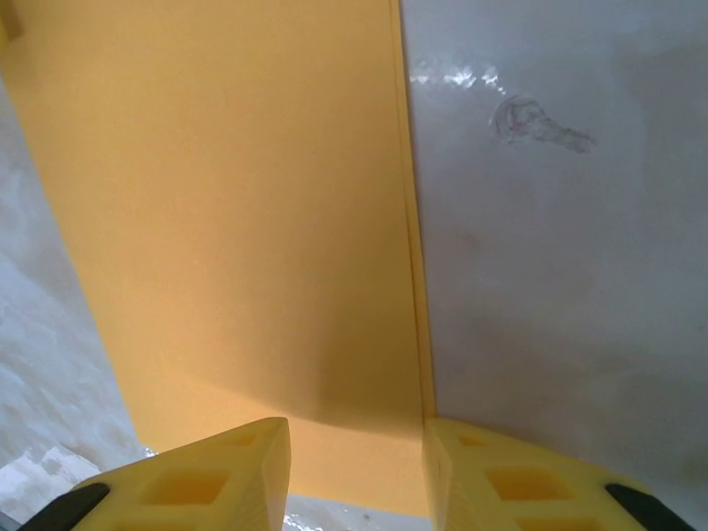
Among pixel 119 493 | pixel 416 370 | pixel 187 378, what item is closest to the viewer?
pixel 119 493

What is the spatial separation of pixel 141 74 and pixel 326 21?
42mm

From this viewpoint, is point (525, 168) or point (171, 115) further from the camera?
point (171, 115)

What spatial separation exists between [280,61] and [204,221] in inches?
1.47

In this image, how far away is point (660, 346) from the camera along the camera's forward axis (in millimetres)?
65

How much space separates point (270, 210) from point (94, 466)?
0.140 meters

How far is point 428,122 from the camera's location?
68mm

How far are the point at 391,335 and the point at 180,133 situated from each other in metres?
0.058

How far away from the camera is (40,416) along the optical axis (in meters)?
0.164

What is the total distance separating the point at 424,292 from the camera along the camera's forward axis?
0.257ft

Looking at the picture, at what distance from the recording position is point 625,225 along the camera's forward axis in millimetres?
62

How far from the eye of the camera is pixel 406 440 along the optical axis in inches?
3.66

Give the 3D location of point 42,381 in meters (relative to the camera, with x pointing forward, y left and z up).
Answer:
(0.153, 0.110, -0.041)

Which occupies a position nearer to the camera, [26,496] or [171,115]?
[171,115]

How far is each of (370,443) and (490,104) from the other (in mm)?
73

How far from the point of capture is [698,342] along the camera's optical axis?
6.3 cm

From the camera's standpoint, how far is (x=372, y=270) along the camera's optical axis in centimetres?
8.1

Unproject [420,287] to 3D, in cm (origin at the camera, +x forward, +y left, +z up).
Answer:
(7.8, -1.2, -0.4)

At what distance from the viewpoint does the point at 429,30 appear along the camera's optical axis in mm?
63

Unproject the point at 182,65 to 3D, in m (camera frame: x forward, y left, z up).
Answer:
(0.082, 0.032, 0.037)

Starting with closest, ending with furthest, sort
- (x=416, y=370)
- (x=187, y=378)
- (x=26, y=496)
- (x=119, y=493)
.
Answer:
(x=119, y=493) → (x=416, y=370) → (x=187, y=378) → (x=26, y=496)

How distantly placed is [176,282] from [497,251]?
0.074m

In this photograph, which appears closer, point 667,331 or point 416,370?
point 667,331
